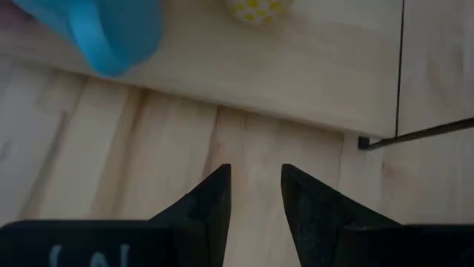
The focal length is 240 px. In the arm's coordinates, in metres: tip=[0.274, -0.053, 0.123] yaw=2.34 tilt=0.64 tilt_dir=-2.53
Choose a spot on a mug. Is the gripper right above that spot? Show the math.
Mug: at (112, 28)
Going straight down, the gripper lands at: (234, 192)
Offset right in the picture: about -0.080 m
Offset up in the picture: about 0.084 m
Picture right, in the arm's axes = (cos(yaw), sin(yaw)) = (cos(2.34), sin(2.34)) = (-0.696, 0.718)
Picture up, in the arm's axes = (-sin(yaw), cos(yaw)) = (-0.718, -0.696)
Move = offset right * picture right + offset up * picture up = -0.080 * (-0.696, 0.718) + 0.084 * (-0.718, -0.696) = (-0.005, -0.116) m
New position = tip + move = (0.274, -0.053) + (-0.005, -0.116) = (0.269, -0.169) m
Distance to move = sqrt((-0.005)^2 + (-0.116)^2) = 0.116 m
Lined up (within 0.02 m)? 0.116 >= 0.02, so no
